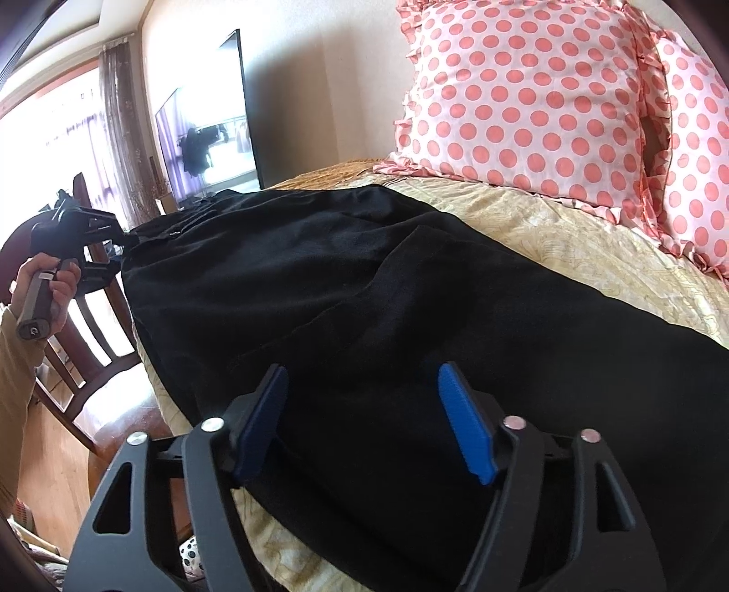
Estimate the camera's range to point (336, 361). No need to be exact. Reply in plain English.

0.13 m from the camera.

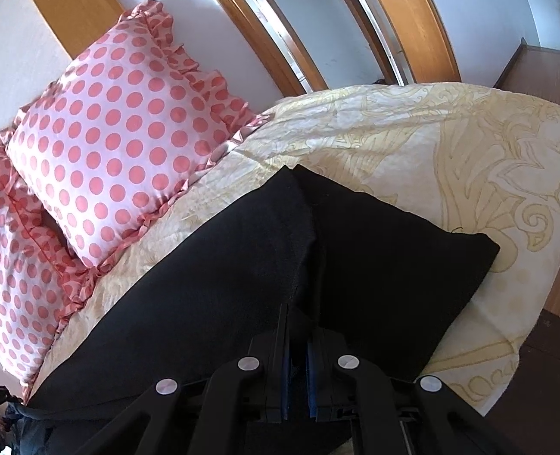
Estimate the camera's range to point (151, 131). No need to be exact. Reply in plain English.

0.37 m from the camera.

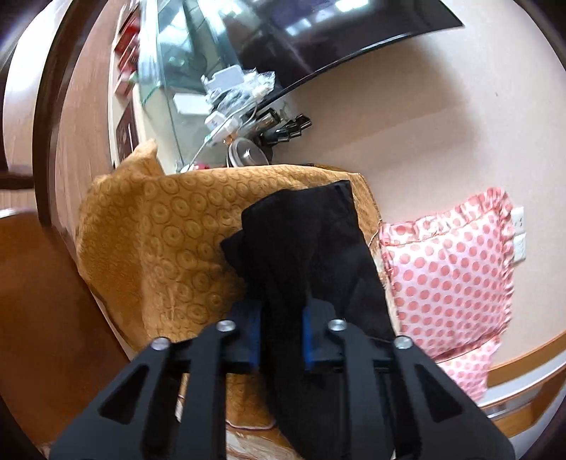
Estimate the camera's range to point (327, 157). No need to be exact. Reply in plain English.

0.66 m from the camera.

